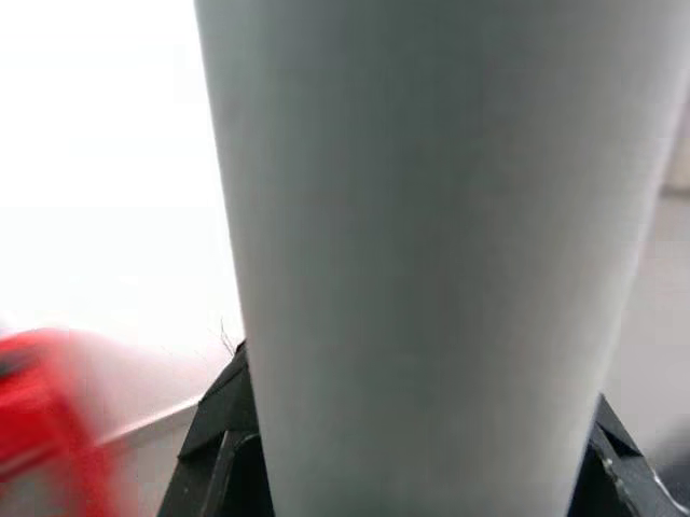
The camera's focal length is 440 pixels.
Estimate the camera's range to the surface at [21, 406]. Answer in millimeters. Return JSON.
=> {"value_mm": 769}
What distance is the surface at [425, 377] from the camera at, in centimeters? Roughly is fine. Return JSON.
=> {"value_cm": 5}
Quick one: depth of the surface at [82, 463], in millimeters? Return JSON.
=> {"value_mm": 867}
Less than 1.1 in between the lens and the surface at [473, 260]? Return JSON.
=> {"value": false}
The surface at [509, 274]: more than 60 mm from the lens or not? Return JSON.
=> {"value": false}
